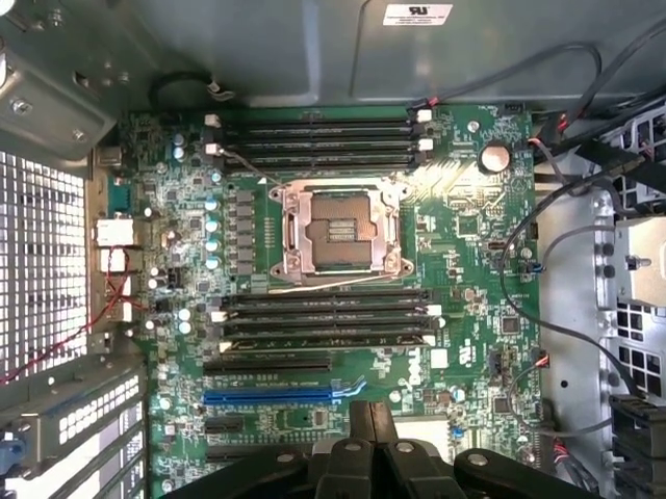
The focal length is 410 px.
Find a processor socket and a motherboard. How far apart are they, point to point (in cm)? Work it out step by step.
Processor socket: at (340, 222), depth ≈ 29.5 cm
Motherboard: at (315, 252), depth ≈ 29.4 cm
Difference across the image ≈ 2.8 cm
Depth difference = 29.5 − 29.4 = 0.1 cm
Total distance = √(difference across the image² + depth difference²) = √(2.8² + 0.1²) = 2.8 cm
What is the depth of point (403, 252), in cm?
29.7
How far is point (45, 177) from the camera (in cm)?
22.3
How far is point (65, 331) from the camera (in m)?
0.235
